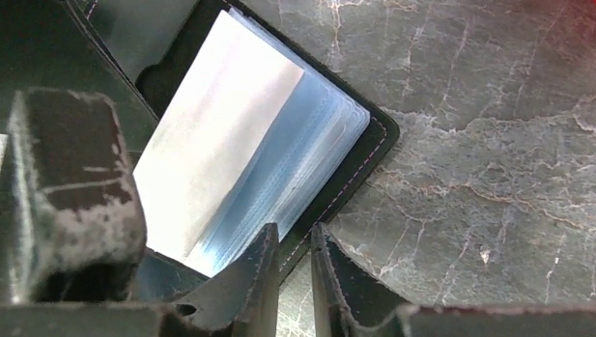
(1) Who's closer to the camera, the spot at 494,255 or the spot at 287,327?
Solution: the spot at 494,255
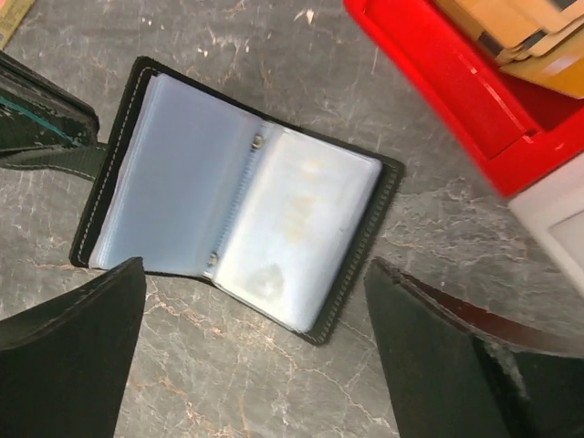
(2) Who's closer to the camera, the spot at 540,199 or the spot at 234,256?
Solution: the spot at 540,199
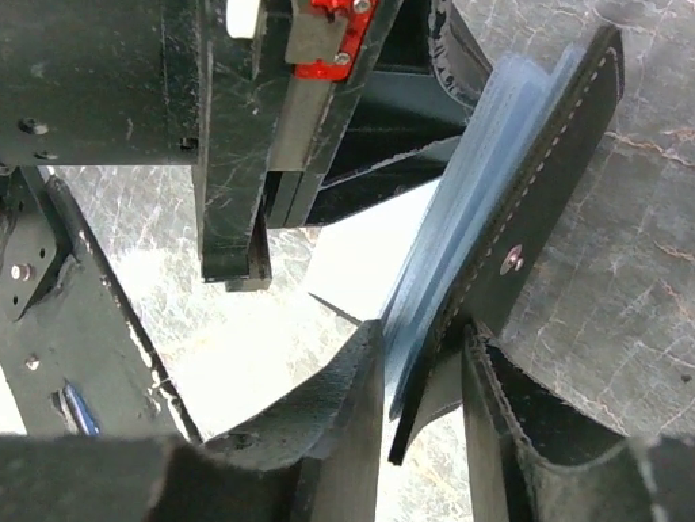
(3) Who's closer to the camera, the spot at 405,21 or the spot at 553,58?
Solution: the spot at 405,21
